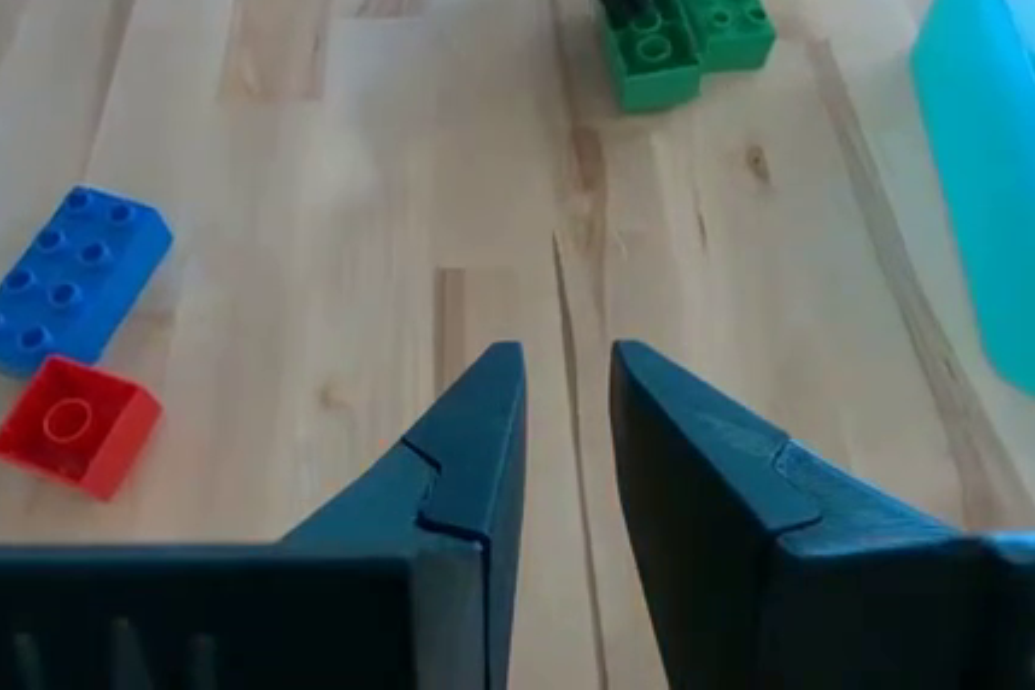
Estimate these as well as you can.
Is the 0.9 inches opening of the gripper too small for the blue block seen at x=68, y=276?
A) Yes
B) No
A

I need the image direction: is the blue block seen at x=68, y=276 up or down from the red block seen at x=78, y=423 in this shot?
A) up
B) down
A

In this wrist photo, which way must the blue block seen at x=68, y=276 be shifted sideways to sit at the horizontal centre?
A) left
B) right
B

